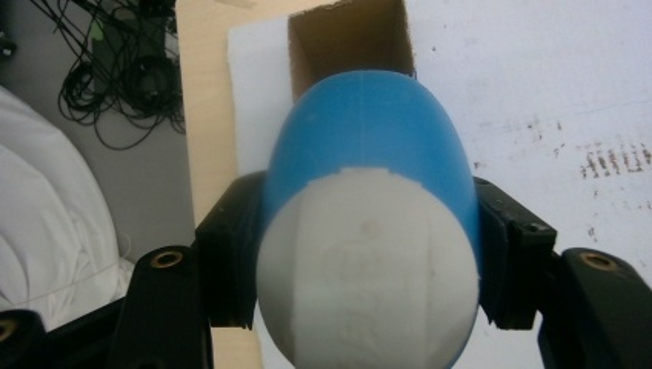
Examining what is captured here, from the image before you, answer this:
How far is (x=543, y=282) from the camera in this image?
7.4 cm

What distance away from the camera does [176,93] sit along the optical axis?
115.9 cm

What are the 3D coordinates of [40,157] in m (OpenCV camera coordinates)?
(-1.049, -0.100, 1.216)

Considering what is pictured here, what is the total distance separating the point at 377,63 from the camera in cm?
37.4

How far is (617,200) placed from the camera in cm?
37.0

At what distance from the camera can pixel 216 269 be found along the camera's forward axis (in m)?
0.074

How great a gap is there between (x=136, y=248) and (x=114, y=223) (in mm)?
131

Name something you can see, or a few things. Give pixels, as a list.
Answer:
- bottle [369,191]

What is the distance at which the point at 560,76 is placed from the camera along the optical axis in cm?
38.9

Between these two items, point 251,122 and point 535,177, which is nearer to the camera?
point 535,177

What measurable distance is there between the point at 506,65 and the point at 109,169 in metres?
1.338

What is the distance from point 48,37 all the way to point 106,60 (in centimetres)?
38.9

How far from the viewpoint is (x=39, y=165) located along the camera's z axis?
1.210 metres

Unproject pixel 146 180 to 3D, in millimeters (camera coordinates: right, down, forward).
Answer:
(-655, -15, 1213)

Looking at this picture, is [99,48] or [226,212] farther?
[99,48]

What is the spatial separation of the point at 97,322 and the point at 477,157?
1.332 ft

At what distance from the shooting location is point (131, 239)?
1206mm

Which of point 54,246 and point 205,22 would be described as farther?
point 54,246
